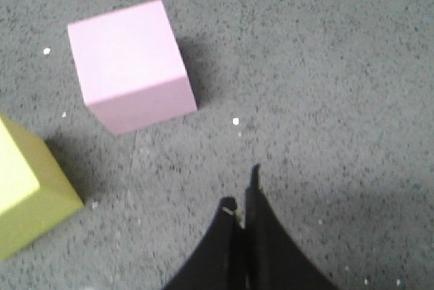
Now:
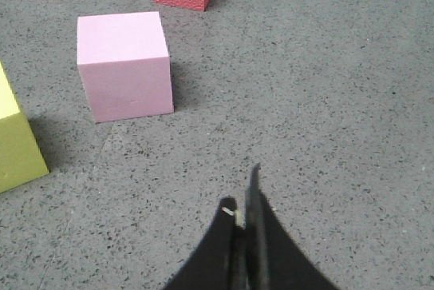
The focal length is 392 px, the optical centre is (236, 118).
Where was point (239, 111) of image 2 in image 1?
[270, 98]
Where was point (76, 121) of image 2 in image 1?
[95, 136]
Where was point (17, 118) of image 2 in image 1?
[40, 188]
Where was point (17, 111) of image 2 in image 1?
[37, 185]
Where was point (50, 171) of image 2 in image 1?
[85, 203]
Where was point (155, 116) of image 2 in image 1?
[179, 118]
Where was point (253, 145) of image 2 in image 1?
[290, 144]
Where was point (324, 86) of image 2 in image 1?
[364, 48]
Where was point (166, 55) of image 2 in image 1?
[182, 72]
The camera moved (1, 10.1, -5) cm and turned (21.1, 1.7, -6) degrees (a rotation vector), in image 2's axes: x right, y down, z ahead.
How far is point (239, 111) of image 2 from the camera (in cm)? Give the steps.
Same point in image 1: (270, 98)
Lens distortion: small
Corrected for the turn = (270, 98) rotated by (-21.1, -1.7, 6) degrees = (254, 250)
Parallax in y = 250 − 111 = 139 px
Pixels from centre = 250 − 118 = 132 px
Depth = (focal length × move down − pixels from centre × move ahead) ÷ parallax = (392 × 10.1 − 132 × (-5)) ÷ 139 = (3959.2 − (-660)) ÷ 139 = 4619.2 ÷ 139 = 33.2 cm
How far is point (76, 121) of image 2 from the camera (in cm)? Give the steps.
Same point in image 1: (95, 136)
Lens distortion: small
Corrected for the turn = (95, 136) rotated by (-21.1, -1.7, 6) degrees = (60, 273)
Parallax in y = 273 − 121 = 152 px
Pixels from centre = 273 − 118 = 155 px
Depth = (focal length × move down − pixels from centre × move ahead) ÷ parallax = (392 × 10.1 − 155 × (-5)) ÷ 152 = (3959.2 − (-775)) ÷ 152 = 4734.2 ÷ 152 = 31.1 cm
